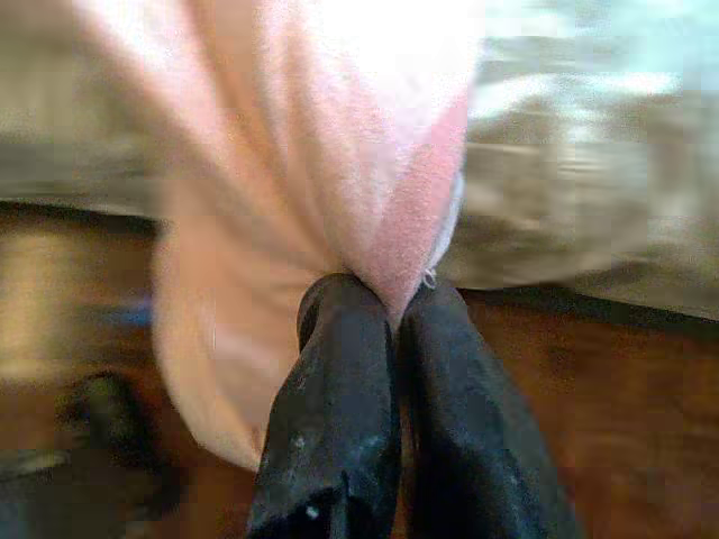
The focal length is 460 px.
- the pink blanket at pixel (371, 168) depth estimate: 7.4 cm
- the pink blanket at pixel (371, 168) → the point at (451, 137) length: 1.4 cm
- depth to the point at (471, 372): 6.2 cm
- the point at (318, 284) distance from viewpoint: 7.3 cm
- the point at (431, 378) distance from lens: 6.2 cm
- depth reading for the point at (434, 120): 7.5 cm
